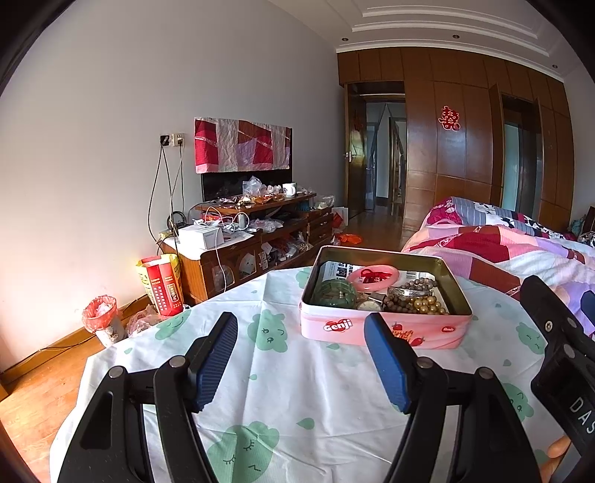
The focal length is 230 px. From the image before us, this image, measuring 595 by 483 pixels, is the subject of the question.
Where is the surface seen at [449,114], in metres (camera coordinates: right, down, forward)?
(1.850, -1.759, 1.963)

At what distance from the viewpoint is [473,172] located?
6.742ft

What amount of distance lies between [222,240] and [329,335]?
942 mm

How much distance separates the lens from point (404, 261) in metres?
0.34

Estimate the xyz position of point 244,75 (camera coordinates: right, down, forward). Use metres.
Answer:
(-0.442, -1.462, 1.371)

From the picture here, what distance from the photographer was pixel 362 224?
307.2cm

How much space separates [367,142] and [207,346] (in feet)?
13.93

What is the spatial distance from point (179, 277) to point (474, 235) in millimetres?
1419

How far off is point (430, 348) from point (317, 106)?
8.999 ft

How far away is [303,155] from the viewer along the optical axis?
2210mm

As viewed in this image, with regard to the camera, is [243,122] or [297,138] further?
[297,138]

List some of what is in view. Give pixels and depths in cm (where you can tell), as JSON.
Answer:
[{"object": "tin", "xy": [359, 327]}, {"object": "pink bangle", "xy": [372, 277]}, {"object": "table", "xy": [297, 390], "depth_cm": 17.7}]

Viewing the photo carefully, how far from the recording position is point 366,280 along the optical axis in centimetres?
32.3

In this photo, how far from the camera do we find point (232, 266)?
3.954 ft

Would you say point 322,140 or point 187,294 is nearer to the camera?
point 187,294

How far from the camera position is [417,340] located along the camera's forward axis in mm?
214

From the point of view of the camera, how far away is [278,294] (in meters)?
0.31

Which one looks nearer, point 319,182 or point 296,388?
point 296,388
